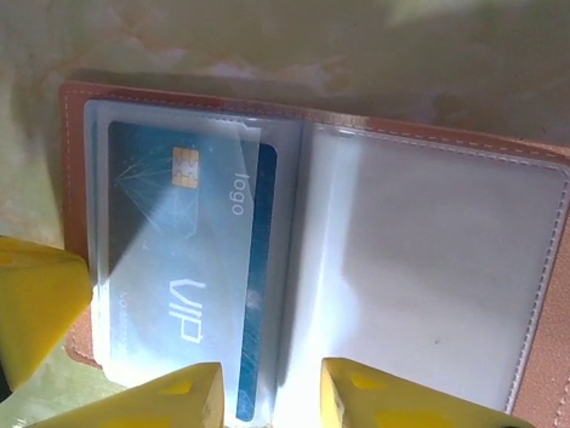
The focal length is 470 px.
How far does the blue card at (181, 258) lie from the point of view of this shot in millimetres?
Answer:
about 138mm
How far does the surface at (166, 28) lie from the point of view of this shot in millimetres?
Answer:
about 138mm
How far does the surface at (503, 21) lie from the point of view of this shot in millimetres?
Answer:
about 109mm
How far does the surface at (182, 95) lie from the point of view of this shot in millimetres?
Answer:
about 140mm
